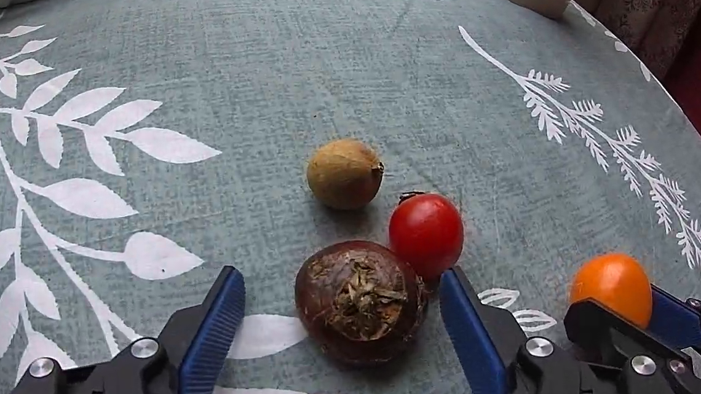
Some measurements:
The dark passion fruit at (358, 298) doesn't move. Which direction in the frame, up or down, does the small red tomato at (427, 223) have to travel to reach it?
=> down
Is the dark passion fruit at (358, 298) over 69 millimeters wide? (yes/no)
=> no
